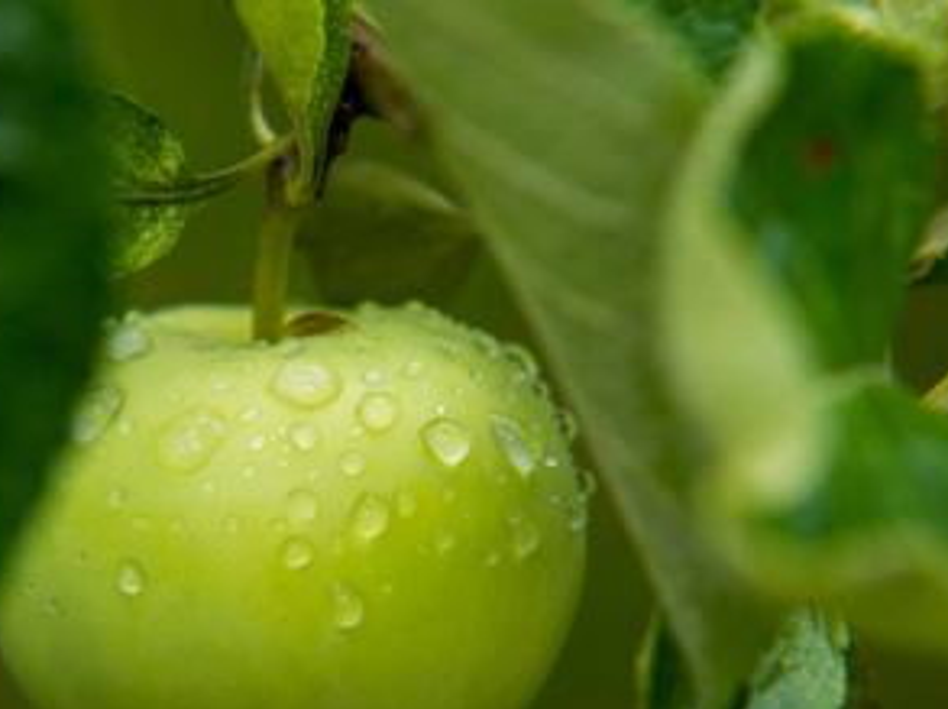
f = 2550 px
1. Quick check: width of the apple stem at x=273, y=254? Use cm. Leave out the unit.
0.4
